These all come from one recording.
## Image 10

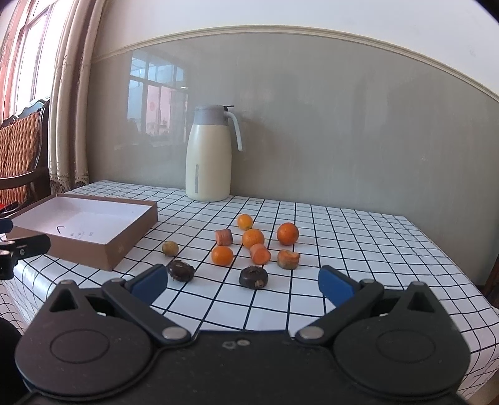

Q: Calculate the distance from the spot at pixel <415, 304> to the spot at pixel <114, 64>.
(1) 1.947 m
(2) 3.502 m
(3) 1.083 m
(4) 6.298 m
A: 3
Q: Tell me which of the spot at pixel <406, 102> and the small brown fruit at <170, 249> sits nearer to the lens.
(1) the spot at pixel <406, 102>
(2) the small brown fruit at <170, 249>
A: 2
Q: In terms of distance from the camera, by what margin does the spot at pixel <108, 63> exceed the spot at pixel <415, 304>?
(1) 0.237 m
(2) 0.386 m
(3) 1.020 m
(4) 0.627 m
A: 4
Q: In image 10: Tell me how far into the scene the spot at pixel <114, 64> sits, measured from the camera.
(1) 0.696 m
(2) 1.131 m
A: 1
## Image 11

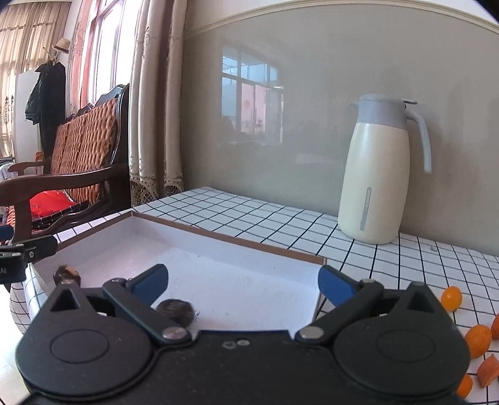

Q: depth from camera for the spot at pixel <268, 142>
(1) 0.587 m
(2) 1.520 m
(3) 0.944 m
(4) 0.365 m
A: 1
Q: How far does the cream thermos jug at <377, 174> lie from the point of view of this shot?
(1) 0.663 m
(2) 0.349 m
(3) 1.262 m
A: 2
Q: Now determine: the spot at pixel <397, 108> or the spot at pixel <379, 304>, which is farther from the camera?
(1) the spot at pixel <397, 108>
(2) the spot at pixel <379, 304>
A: 1
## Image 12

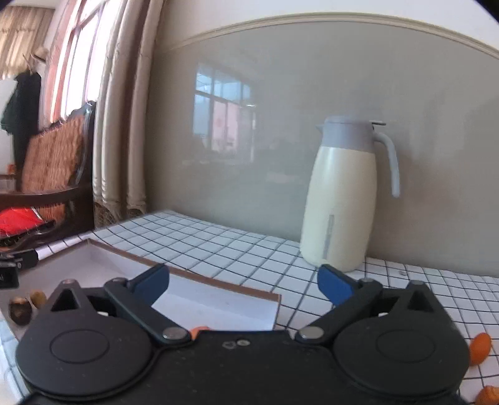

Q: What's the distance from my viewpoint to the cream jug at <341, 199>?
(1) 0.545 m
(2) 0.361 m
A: 2
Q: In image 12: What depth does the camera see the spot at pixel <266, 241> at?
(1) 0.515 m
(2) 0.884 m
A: 1
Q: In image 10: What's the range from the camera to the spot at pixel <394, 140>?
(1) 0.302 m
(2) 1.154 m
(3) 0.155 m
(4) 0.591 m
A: 4
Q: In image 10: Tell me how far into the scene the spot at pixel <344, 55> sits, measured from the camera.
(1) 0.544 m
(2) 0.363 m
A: 1
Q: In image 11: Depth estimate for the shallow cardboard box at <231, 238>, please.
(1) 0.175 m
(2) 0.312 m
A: 2
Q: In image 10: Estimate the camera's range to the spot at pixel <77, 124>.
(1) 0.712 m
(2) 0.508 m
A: 1
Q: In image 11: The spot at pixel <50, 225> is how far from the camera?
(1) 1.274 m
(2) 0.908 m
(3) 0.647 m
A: 3
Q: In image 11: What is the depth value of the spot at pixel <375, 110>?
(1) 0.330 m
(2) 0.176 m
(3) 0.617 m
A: 1
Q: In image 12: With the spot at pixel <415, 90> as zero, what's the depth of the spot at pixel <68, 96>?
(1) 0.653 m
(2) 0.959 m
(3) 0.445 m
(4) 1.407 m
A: 2
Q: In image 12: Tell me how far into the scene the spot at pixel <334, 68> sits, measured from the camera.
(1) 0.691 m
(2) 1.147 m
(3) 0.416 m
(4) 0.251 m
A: 3
